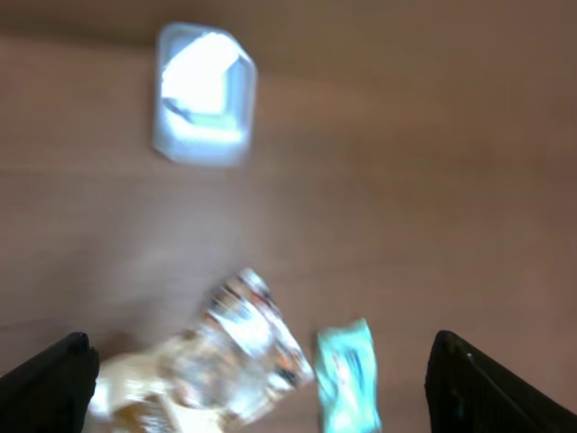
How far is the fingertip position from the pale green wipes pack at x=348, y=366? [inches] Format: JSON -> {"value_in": 16.5}
